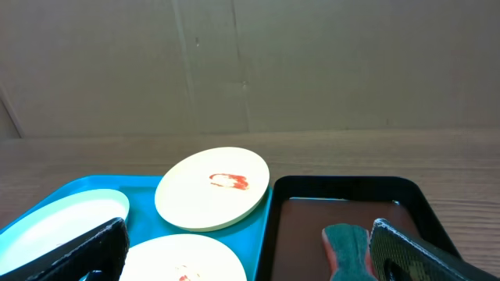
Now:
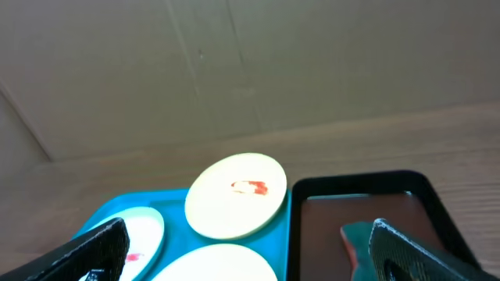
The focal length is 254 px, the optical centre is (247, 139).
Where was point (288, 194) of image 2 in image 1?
[269, 192]
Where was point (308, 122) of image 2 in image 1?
[298, 128]
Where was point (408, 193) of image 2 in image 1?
[396, 202]
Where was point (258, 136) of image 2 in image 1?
[245, 136]
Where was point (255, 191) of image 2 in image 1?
[235, 185]
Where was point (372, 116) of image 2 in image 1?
[362, 129]
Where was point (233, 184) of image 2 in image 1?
[211, 176]
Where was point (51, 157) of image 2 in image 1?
[21, 133]
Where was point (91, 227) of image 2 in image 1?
[48, 205]
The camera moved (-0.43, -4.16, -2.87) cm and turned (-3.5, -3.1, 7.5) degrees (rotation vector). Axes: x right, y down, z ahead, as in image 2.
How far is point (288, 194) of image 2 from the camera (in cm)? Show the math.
Same point in image 1: (269, 192)
Lens distortion: small
Corrected for the turn = (269, 192) rotated by (3.5, 3.1, -7.5) degrees = (288, 172)
Shift in y = 172 - 194 = -22 px
Pixels from centre = 172 - 139 = 33 px
Depth = (focal length * move down - pixels from centre * move ahead) / shift = (254 * (-4.16) - 33 * (-2.87)) / (-22) = (-1056.64 - (-94.71)) / (-22) = -961.93 / (-22) = 43.7 cm
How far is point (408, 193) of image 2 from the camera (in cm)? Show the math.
Same point in image 1: (396, 202)
Lens distortion: small
Corrected for the turn = (396, 202) rotated by (3.5, 3.1, -7.5) degrees = (419, 166)
Shift in y = 166 - 193 = -27 px
Pixels from centre = 166 - 139 = 27 px
Depth = (focal length * move down - pixels from centre * move ahead) / shift = (254 * (-4.16) - 27 * (-2.87)) / (-27) = (-1056.64 - (-77.49)) / (-27) = -979.15 / (-27) = 36.3 cm
